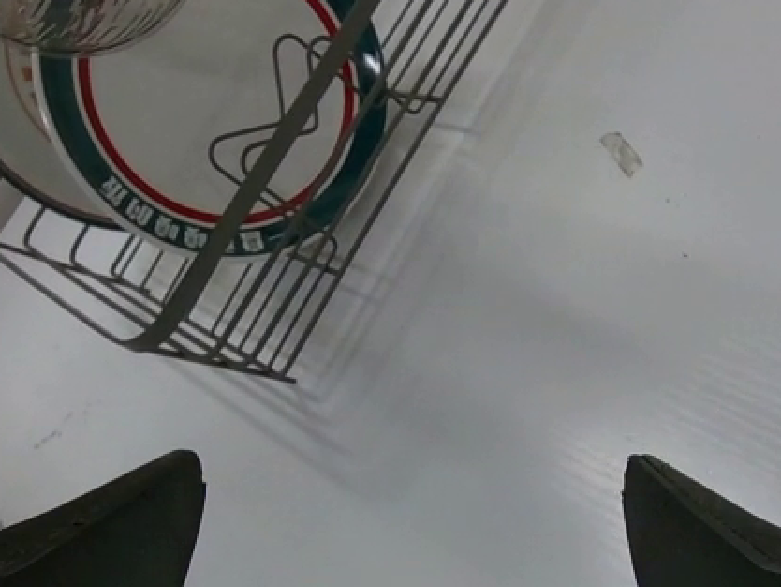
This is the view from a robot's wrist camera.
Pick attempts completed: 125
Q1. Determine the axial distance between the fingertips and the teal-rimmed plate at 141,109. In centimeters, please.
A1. Close to 25.6 cm.

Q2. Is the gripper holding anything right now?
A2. No, its jaws are open and nothing is between them.

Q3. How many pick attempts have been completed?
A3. 125 pick attempts have been completed.

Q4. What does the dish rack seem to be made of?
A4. Metal wire

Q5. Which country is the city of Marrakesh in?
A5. Morocco

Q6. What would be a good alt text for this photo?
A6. A wire rack holding dishes stands on a white surface, with two dark gripper jaws at the bottom of the view.

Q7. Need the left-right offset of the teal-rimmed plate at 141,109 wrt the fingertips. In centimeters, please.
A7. That's 14.5 cm to the left.

